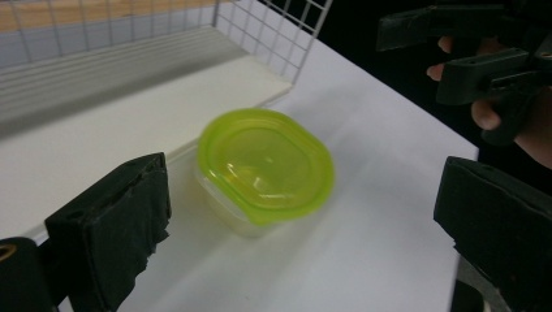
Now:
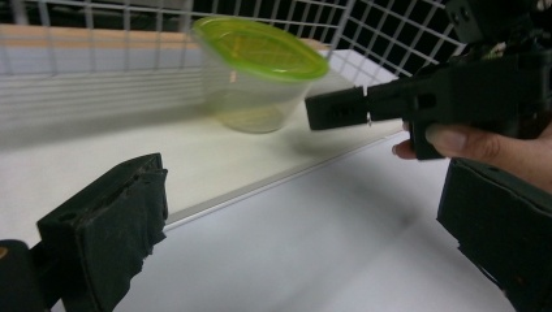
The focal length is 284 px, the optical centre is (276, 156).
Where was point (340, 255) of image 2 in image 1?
[202, 233]
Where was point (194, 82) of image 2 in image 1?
[49, 78]
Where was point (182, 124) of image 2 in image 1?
[33, 134]
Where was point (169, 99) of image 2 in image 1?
[16, 106]
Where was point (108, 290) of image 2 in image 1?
on the gripper
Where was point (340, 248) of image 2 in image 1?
[203, 227]
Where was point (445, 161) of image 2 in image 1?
[326, 119]
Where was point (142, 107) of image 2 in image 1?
out of view
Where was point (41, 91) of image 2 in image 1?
out of view
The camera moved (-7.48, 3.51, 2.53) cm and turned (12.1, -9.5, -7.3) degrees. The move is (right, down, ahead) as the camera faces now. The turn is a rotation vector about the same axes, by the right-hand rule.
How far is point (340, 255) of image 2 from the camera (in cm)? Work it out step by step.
Same point in image 1: (202, 233)
Lens distortion: small
Corrected for the turn = (202, 233) rotated by (-12.1, 9.5, 7.3) degrees = (233, 291)
Disparity in x = 233 - 340 = -107 px
Pixels from centre = 233 - 276 = -43 px
Depth = (focal length · move right - pixels from centre · move ahead) / disparity = (284 · (-7.48) - (-43) · 2.53) / (-107) = (-2124.32 - (-108.79)) / (-107) = -2015.53 / (-107) = 18.8 cm
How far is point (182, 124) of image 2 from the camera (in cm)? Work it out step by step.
Same point in image 1: (33, 134)
Lens distortion: small
Corrected for the turn = (33, 134) rotated by (-12.1, 9.5, 7.3) degrees = (106, 169)
Disparity in x = 106 - 182 = -76 px
Pixels from centre = 106 - 276 = -170 px
Depth = (focal length · move right - pixels from centre · move ahead) / disparity = (284 · (-7.48) - (-170) · 2.53) / (-76) = (-2124.32 - (-430.1)) / (-76) = -1694.22 / (-76) = 22.3 cm
